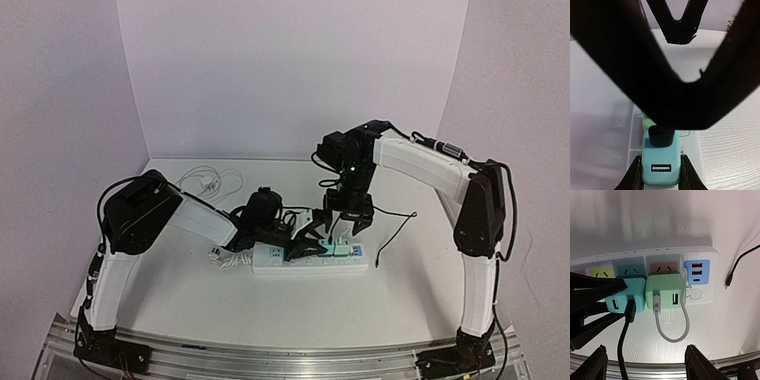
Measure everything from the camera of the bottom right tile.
Along the gripper's own axes, the green plug at (666, 291) is offset from the fingertips by 2.0 centimeters right, 2.6 centimeters up and 5.2 centimeters forward.
The side of the gripper that the teal plug at (627, 294) is on is the left.
The TCP, moving up or down in the tool frame to center on the teal plug at (627, 294), needs to go 2.2 centimeters up.
Counting only the direction the gripper points, the teal plug at (627, 294) is ahead of the jaw tips by 5.5 centimeters.
